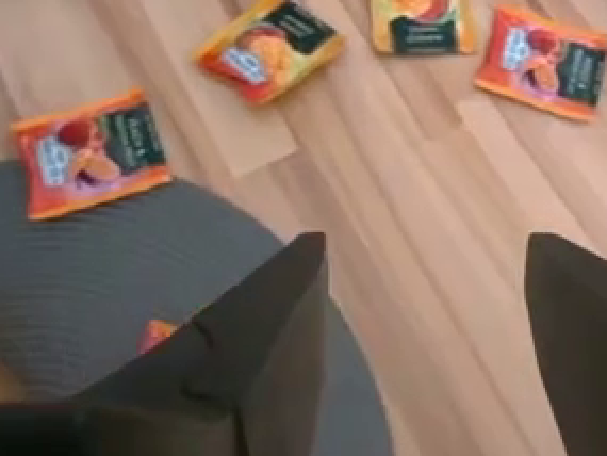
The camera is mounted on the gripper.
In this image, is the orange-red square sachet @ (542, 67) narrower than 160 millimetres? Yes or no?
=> yes
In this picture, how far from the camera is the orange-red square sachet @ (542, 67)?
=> Roughly 433 millimetres from the viewpoint.
